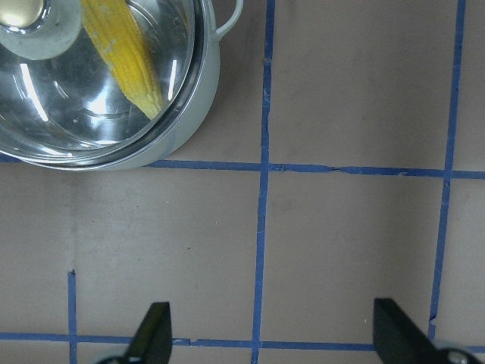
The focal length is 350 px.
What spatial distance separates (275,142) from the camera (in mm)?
445

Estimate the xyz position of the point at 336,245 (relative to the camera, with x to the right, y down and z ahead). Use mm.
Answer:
(120, 83, 459)

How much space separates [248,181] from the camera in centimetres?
44.9

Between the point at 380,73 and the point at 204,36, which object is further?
the point at 380,73

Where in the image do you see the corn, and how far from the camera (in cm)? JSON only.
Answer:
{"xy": [125, 53], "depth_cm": 34.1}

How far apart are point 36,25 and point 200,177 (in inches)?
9.71

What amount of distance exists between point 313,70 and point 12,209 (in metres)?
0.421

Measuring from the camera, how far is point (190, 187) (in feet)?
1.475

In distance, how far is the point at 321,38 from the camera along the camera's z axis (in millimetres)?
433

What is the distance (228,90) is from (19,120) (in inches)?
8.97

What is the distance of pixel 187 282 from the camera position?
0.462 m

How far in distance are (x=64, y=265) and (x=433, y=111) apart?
51.3cm

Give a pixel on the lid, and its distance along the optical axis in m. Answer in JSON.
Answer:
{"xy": [91, 105], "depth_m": 0.401}

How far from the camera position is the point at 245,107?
1.443 feet

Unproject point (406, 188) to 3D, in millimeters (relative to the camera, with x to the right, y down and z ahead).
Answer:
(208, 8, 452)

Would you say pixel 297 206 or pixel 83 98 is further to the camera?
pixel 297 206

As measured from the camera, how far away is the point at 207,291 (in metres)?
0.463

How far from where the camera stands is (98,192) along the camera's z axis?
45.0 centimetres
